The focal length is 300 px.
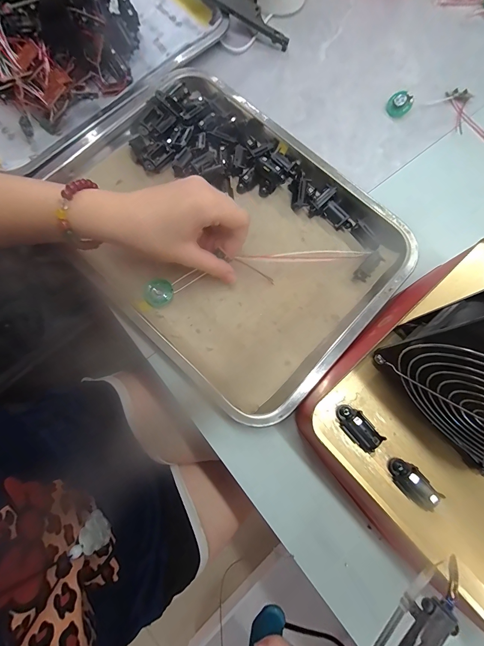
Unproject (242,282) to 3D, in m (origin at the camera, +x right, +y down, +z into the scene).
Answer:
(0.001, -0.041, 0.303)

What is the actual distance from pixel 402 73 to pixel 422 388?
420 mm

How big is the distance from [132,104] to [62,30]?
93 mm

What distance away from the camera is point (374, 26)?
40.0 centimetres

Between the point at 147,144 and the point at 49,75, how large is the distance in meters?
0.125

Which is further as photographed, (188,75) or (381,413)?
(188,75)

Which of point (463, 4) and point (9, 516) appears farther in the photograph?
point (463, 4)

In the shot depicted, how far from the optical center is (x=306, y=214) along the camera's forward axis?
329 mm

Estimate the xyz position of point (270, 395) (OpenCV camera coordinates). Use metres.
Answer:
(0.028, 0.068, 0.279)

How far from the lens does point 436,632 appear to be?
0.491 ft

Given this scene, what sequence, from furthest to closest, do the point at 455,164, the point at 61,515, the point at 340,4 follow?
the point at 340,4, the point at 455,164, the point at 61,515

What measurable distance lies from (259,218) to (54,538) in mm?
345

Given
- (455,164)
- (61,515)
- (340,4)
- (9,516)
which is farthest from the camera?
(340,4)

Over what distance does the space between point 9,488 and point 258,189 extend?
0.353 meters

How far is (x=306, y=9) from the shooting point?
15.65 inches

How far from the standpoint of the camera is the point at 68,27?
318 millimetres

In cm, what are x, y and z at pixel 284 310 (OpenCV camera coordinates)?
(4.4, -1.3, 30.2)

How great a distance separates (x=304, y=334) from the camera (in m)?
0.297

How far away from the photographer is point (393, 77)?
1.248ft

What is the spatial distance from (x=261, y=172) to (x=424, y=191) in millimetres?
189

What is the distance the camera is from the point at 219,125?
336 millimetres

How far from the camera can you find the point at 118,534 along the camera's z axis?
1.176 feet
